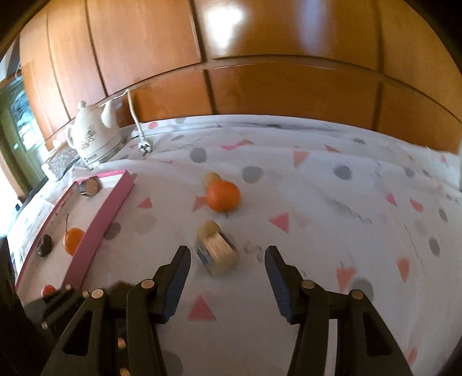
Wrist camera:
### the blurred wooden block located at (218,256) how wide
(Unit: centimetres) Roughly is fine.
3 centimetres

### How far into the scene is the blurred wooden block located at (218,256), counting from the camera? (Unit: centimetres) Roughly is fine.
14 centimetres

